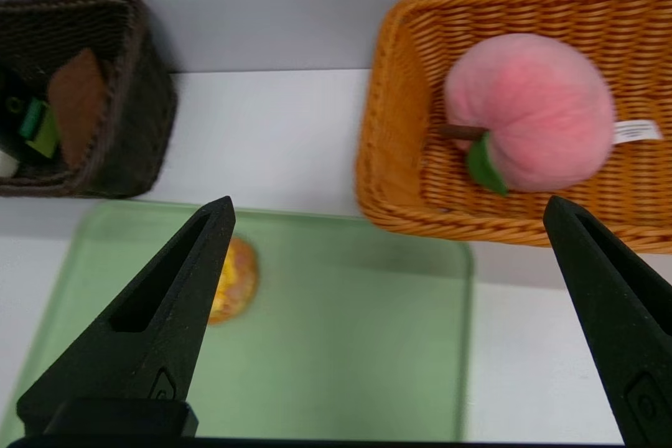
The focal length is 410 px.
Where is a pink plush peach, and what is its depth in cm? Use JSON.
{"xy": [525, 89], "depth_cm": 25.6}
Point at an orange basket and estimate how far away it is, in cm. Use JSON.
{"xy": [666, 47], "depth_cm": 30.1}
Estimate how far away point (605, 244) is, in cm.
9.4
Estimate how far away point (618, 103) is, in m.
0.333
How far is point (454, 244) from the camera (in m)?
0.332
